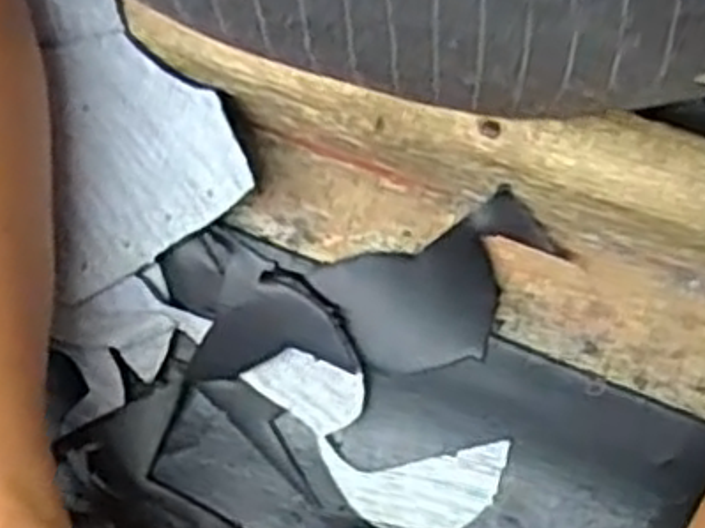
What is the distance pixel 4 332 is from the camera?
0.37 metres

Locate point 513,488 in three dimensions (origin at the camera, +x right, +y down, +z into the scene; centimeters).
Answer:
(6.2, 8.6, 41.8)

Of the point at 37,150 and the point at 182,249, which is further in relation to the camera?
the point at 182,249

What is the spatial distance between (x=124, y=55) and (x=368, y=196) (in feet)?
0.36

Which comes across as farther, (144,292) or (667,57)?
(144,292)

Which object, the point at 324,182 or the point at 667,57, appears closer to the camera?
the point at 667,57

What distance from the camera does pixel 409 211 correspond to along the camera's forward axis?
439mm

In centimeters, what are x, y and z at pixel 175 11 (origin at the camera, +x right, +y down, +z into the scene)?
(-4.7, -6.7, 30.1)

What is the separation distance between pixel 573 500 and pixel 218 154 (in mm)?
189

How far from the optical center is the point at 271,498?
43.5 cm

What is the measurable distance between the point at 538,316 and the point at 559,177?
0.06 metres

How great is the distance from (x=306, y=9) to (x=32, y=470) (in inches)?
6.85

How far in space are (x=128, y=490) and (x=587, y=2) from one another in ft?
0.92

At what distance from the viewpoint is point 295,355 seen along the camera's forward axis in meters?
0.43

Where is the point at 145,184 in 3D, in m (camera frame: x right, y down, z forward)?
(-0.080, -0.031, 0.439)

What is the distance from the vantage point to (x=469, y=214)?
43.6 centimetres

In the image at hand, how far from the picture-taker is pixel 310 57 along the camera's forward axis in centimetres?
30.9

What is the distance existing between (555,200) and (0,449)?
0.21m

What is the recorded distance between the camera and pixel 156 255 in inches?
17.13

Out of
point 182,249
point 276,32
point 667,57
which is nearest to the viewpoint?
point 667,57

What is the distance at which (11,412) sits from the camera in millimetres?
360

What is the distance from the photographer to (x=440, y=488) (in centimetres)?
42.3

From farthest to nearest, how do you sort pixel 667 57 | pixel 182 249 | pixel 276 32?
pixel 182 249 → pixel 276 32 → pixel 667 57
